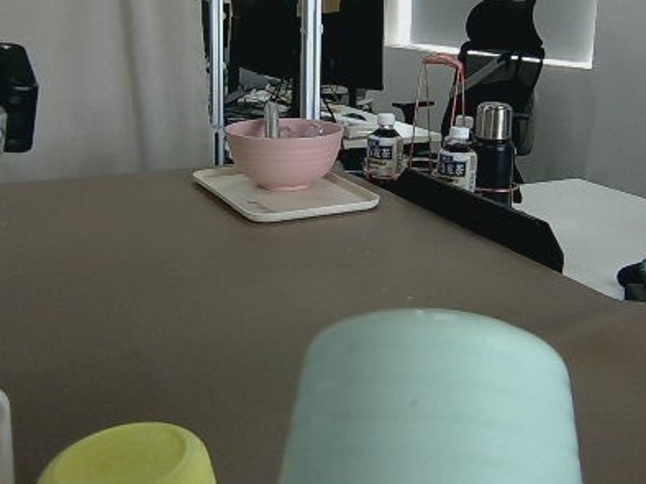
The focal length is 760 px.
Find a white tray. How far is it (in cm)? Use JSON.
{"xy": [332, 194], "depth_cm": 122.1}
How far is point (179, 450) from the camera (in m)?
0.28
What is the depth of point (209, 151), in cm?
202.6
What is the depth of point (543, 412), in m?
0.14
